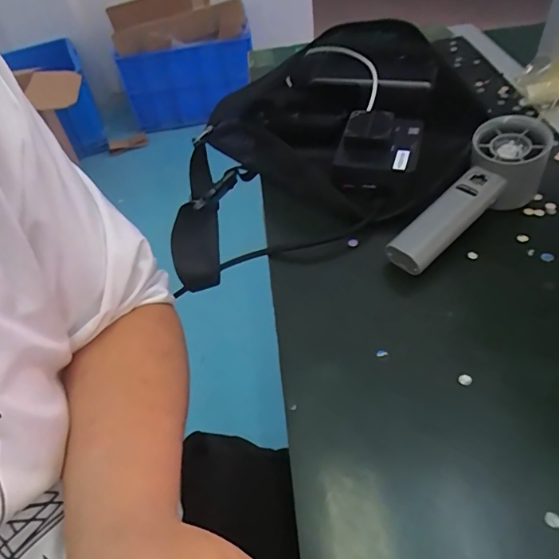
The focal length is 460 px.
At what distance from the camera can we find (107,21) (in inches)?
81.87

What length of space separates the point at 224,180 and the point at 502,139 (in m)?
0.252

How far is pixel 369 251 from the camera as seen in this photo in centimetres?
37.9

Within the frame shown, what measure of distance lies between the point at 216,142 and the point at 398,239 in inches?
9.15

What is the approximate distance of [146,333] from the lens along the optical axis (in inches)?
13.06

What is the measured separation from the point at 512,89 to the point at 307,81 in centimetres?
23.6

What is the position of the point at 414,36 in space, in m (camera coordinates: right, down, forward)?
(0.127, -0.228, 0.433)

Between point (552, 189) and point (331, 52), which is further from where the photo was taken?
point (331, 52)

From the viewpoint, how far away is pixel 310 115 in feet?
1.656

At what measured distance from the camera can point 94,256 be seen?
0.306 metres

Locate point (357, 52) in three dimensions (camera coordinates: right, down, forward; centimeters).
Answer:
(8.1, -23.7, 48.3)

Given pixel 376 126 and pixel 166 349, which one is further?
pixel 376 126

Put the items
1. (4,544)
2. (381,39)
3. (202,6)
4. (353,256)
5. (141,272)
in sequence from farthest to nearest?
(202,6), (381,39), (353,256), (141,272), (4,544)

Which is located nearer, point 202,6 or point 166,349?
point 166,349

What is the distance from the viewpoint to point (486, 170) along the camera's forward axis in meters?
0.362

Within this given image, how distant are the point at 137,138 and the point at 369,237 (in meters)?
2.047

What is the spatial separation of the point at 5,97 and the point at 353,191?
0.274m

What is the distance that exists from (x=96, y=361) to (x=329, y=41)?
0.403 meters

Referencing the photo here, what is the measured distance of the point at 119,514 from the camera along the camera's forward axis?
19.9 cm

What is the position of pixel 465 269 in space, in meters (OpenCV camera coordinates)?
(0.143, -0.008, 0.355)

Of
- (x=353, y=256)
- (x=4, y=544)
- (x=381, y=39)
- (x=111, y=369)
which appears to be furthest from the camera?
(x=381, y=39)

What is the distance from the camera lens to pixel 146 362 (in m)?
0.309

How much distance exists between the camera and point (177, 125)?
2.119 m
